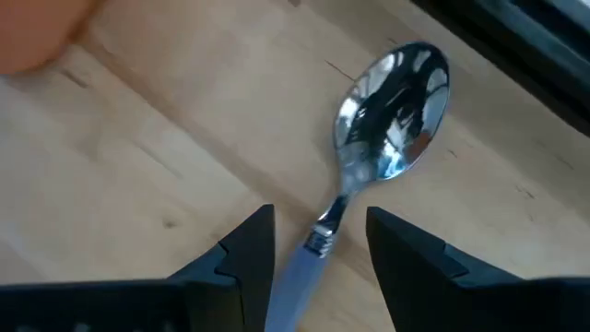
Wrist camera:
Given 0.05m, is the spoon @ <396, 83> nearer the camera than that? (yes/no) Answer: no
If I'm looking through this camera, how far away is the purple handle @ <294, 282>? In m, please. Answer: 0.116m
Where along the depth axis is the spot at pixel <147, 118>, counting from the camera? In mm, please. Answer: 122mm
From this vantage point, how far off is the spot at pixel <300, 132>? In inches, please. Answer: 4.6in
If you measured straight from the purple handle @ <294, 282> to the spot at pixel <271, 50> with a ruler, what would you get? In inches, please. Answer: 3.6in
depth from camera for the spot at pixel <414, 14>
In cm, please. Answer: 11.3cm
